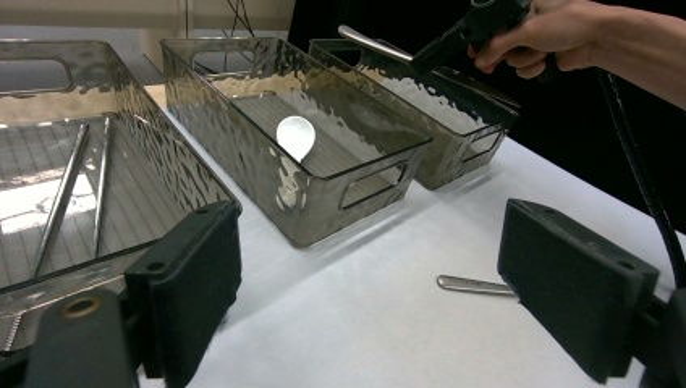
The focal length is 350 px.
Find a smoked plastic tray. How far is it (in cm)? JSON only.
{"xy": [243, 83], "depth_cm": 45.8}
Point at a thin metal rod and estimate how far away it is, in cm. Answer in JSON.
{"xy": [107, 120], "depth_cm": 35.0}
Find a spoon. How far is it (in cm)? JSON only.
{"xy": [293, 130], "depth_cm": 39.2}
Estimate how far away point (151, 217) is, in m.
0.275
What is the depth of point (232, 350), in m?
0.216
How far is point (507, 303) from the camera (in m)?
0.302
